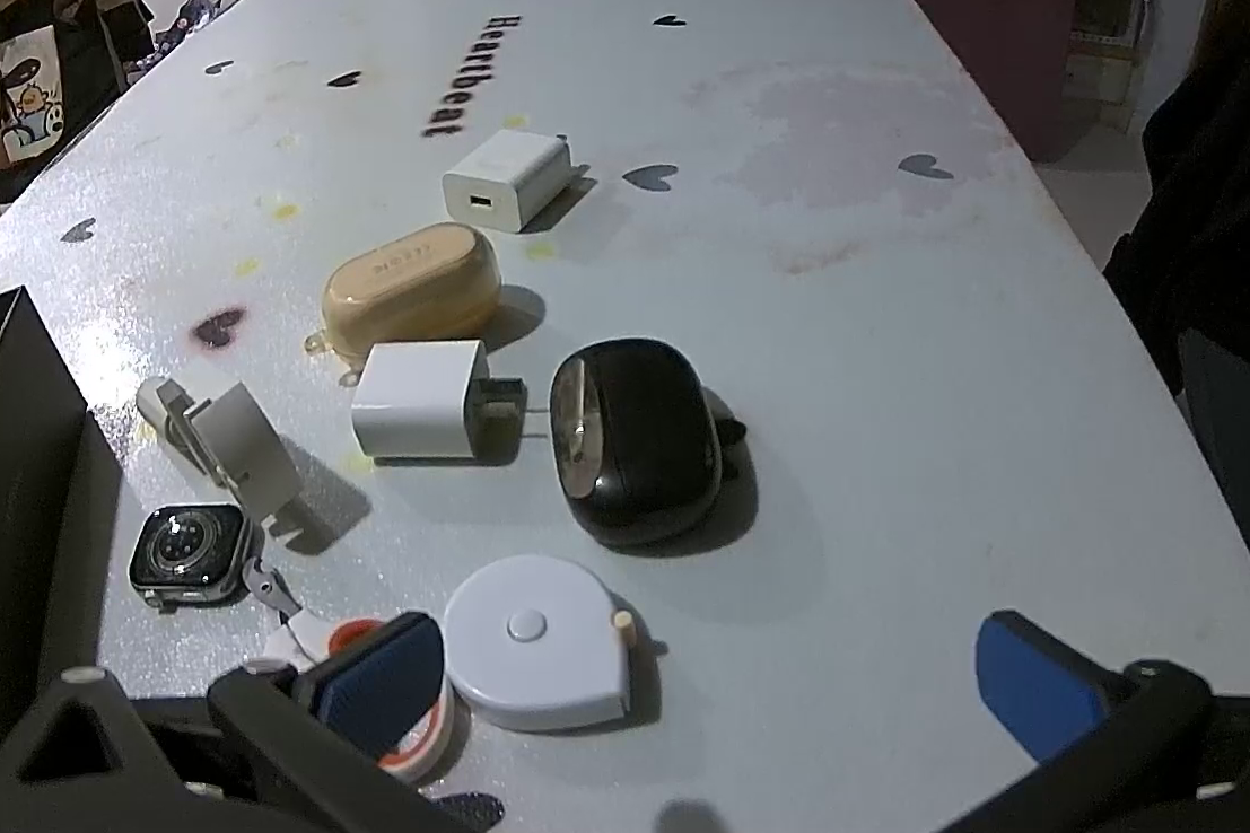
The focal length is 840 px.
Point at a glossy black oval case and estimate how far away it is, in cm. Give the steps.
Pixel: (637, 458)
Opposite edges: (555, 457), (719, 427)
Apparent size = sqrt((719 - 555)^2 + (457 - 427)^2) = 167 px
Real size ≈ 5.2 cm
Depth = focal length * real size / apparent size = 840 * 5.2 / 167 = 26.2 cm
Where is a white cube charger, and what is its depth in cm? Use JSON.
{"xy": [422, 402], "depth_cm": 26.6}
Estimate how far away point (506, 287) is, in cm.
35.3
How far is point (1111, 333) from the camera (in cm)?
34.1
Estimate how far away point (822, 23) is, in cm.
60.0
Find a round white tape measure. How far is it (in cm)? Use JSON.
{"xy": [541, 645], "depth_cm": 21.6}
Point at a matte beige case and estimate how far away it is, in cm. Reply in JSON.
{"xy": [411, 295], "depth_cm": 29.4}
